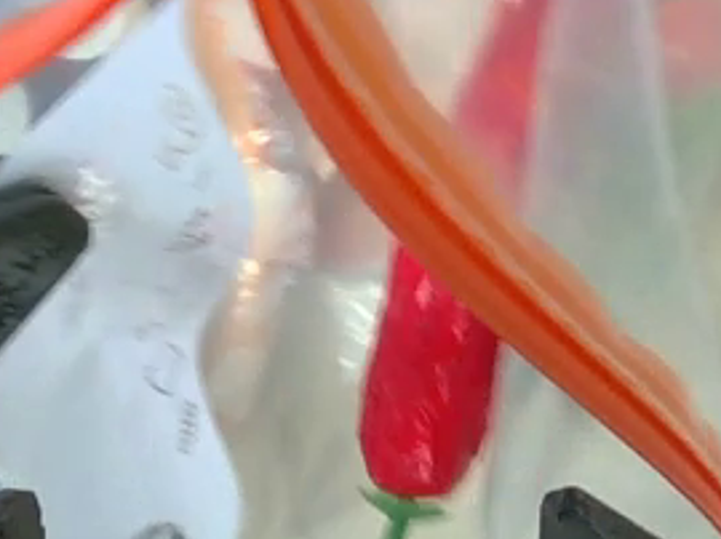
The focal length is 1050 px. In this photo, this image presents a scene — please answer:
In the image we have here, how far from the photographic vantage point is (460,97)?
326 mm

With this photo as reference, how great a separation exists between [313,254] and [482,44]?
8.7cm

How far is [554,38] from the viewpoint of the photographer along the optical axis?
299 mm

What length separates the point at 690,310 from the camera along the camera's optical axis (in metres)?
0.295

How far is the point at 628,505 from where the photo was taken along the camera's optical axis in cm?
31.4

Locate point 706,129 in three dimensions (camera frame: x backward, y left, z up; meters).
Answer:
(-0.285, -0.090, 0.036)

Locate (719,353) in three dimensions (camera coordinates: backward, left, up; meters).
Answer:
(-0.291, -0.098, -0.023)

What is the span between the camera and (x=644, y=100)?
29.2 cm

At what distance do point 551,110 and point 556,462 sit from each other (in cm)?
10.7

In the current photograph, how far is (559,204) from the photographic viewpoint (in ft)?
1.011

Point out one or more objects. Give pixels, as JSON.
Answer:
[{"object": "red chili pepper", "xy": [455, 321]}]

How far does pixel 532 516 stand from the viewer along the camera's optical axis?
0.335 metres

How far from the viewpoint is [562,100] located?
0.992ft
